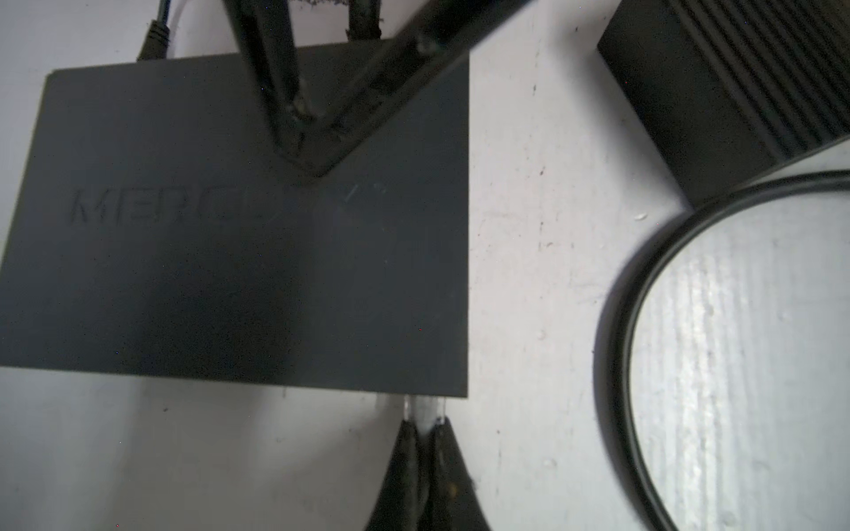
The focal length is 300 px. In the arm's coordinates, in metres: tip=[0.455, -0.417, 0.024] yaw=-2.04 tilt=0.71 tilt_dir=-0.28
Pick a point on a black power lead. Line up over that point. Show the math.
Black power lead: at (155, 48)
Going straight down, the gripper lands at: (423, 426)
Offset right in the picture ≈ -0.119 m
Offset up in the picture ≈ 0.146 m
Picture right, in the arm's axes = (cos(yaw), sin(yaw)) = (cos(-2.04), sin(-2.04)) = (-0.452, -0.892)
Picture up, in the arm's axes = (-sin(yaw), cos(yaw)) = (0.892, -0.452)
Move = offset right × picture right + offset up × picture up = -0.119 × (-0.452, -0.892) + 0.146 × (0.892, -0.452) = (0.184, 0.040) m
Target = tip + move = (0.455, -0.417) + (0.184, 0.040) = (0.639, -0.377) m
Length of the move = √(0.184² + 0.040²) = 0.188 m
Lined up before the move (within 0.02 m)? 0.188 ≥ 0.02, so no
